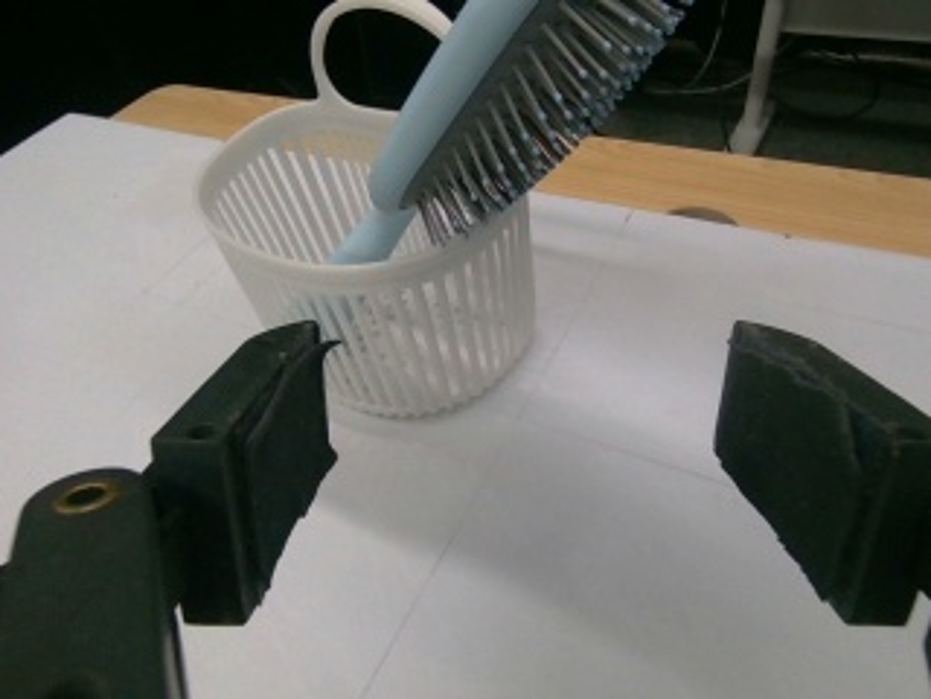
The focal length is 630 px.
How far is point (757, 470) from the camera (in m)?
0.092
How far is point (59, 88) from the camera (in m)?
1.166
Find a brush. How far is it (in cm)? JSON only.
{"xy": [536, 65], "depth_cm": 15.4}
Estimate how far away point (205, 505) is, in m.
0.069
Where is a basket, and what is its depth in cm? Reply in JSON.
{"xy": [426, 313], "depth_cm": 22.0}
